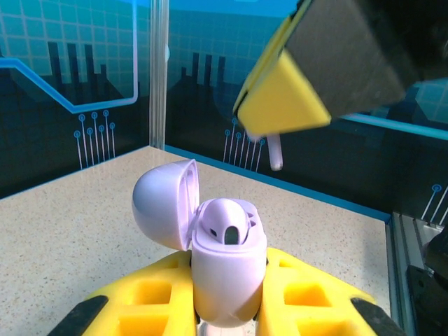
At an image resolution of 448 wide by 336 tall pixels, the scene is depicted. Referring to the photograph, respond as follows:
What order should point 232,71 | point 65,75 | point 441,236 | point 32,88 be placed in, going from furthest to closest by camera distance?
point 232,71 > point 65,75 > point 32,88 > point 441,236

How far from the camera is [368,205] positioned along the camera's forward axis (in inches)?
27.30

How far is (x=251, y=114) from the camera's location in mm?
128

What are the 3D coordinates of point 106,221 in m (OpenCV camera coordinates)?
(-0.222, 0.102, 0.515)

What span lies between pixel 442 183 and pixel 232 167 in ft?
1.700

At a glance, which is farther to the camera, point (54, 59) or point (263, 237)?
point (54, 59)

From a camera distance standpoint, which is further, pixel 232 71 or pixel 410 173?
pixel 232 71

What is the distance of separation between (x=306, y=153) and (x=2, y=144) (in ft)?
2.268

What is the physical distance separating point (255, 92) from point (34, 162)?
25.83 inches

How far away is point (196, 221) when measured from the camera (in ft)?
0.252

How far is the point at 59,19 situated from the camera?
1.869 feet

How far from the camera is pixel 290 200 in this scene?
667 millimetres

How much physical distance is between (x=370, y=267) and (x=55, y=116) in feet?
2.373

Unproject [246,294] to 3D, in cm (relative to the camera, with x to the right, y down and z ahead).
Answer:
(0.5, 3.0, 6.5)

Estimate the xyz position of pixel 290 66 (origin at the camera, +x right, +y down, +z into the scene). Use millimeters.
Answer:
(27, -40, 108)

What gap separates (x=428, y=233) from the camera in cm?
59.1

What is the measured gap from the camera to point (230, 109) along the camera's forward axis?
792 millimetres

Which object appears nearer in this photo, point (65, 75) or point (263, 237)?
point (263, 237)

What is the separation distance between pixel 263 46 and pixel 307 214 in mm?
431

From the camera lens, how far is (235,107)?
0.508ft

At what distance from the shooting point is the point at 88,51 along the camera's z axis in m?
0.647

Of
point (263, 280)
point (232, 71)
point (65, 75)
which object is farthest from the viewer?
point (232, 71)

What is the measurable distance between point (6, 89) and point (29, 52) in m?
0.087
